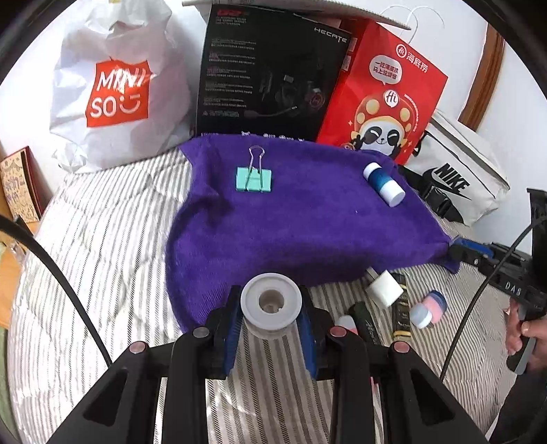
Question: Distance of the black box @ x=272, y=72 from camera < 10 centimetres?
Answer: No

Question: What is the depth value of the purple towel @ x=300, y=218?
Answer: About 24.0 centimetres

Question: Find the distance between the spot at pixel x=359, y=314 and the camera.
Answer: About 16.5 centimetres

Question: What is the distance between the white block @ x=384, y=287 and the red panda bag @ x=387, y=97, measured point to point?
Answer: About 31.8 centimetres

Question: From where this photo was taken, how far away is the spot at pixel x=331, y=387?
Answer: About 12.6 centimetres

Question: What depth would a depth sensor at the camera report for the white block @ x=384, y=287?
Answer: About 17.5 centimetres

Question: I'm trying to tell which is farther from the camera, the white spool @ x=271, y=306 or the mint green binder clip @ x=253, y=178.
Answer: The mint green binder clip

